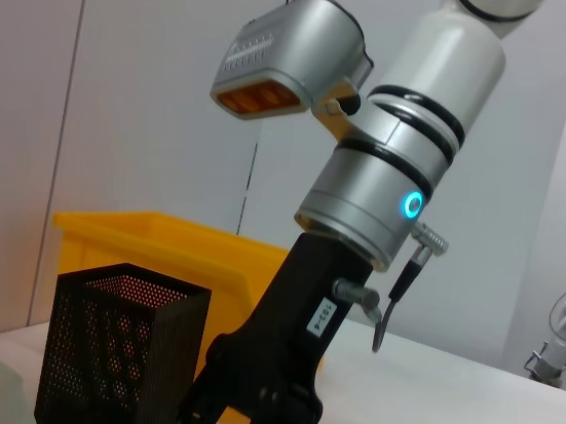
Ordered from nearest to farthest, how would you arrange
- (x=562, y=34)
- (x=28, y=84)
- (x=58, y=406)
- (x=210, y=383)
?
(x=210, y=383), (x=58, y=406), (x=28, y=84), (x=562, y=34)

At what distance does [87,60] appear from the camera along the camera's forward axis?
57.1cm

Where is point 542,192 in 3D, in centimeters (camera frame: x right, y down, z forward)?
(32.9, -2.5, 81.0)

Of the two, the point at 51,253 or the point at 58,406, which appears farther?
the point at 51,253

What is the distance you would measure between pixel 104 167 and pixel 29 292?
14.0 centimetres

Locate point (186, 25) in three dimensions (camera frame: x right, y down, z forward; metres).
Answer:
(-0.107, -0.207, 0.697)

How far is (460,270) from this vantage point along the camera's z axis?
0.848 meters

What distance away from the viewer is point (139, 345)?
358mm

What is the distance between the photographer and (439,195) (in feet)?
2.797

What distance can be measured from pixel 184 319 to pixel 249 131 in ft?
1.798

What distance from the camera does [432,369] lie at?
72.7cm

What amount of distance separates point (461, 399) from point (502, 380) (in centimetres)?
12.1

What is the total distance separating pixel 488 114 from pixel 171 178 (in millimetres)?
418

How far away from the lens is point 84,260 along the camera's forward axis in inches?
19.89

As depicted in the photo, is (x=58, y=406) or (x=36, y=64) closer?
(x=58, y=406)

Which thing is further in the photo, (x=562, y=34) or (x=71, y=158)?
(x=562, y=34)

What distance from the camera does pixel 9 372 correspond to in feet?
1.190

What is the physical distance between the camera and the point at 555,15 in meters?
0.801

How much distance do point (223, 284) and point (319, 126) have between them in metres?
0.494

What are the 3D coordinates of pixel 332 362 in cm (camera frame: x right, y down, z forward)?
(5.3, 16.2, 67.1)

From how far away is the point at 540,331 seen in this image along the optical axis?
236.4 centimetres

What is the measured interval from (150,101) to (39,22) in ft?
0.564

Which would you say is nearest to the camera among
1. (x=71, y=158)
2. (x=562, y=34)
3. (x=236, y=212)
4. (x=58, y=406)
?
(x=58, y=406)
